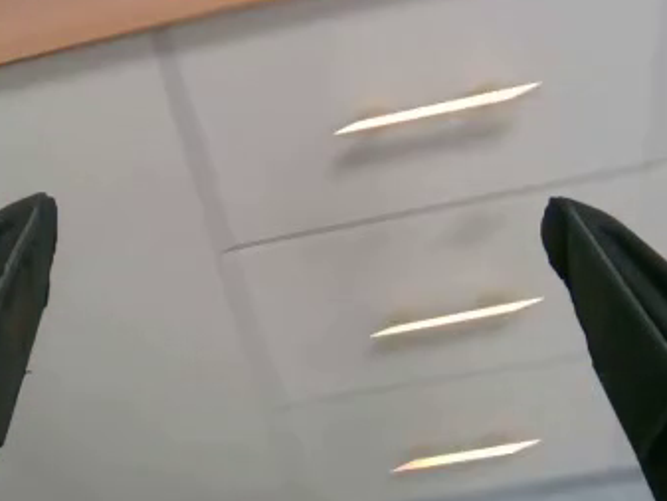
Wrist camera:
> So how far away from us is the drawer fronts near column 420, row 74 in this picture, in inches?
21.9 inches
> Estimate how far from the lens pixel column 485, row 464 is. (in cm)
88.7 centimetres
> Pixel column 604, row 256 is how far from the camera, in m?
0.109 metres
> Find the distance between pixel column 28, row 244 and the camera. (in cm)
10.1 centimetres
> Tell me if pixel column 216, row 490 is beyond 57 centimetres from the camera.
Yep
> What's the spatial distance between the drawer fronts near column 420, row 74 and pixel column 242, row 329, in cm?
31.2 centimetres
